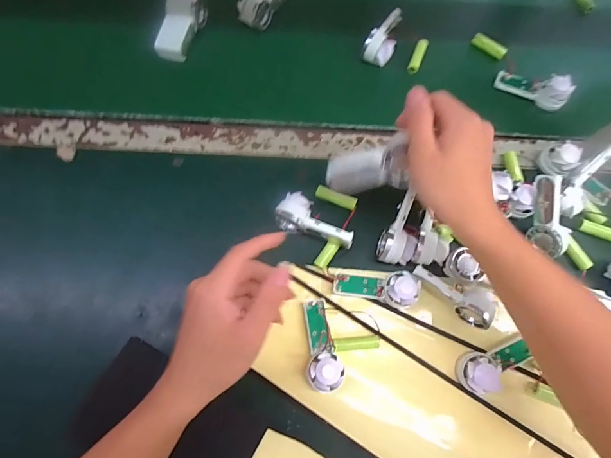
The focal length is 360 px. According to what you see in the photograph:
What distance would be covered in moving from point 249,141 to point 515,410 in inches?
16.81

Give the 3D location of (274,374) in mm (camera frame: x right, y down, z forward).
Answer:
(-31, 152, 378)

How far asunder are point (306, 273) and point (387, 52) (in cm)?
31.9

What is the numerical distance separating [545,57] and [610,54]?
0.095 metres

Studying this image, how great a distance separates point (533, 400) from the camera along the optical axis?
1.173 ft

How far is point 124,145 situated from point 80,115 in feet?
0.269

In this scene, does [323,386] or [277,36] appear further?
[277,36]

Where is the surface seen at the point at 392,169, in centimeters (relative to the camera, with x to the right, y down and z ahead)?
(8.1, -5.4, 32.6)

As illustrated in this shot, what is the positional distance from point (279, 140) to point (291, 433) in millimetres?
340

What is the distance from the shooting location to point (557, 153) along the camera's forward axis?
41.1cm

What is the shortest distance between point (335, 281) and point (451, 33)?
2.030 feet

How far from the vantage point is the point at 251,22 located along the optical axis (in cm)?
51.1

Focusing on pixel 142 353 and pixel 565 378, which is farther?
pixel 142 353

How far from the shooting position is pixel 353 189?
1.137 ft

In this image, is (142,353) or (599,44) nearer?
(142,353)

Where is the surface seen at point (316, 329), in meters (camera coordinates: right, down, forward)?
(0.013, 0.109, 0.389)

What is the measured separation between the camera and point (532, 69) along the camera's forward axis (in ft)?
2.151

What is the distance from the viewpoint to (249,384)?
14.75 inches

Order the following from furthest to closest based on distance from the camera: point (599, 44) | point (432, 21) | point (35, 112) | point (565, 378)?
point (432, 21) → point (599, 44) → point (35, 112) → point (565, 378)

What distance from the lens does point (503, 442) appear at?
0.367 metres

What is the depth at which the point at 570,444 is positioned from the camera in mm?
349

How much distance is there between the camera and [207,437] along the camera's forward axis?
0.360 metres

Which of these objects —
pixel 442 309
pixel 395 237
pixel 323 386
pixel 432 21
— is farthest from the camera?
pixel 432 21
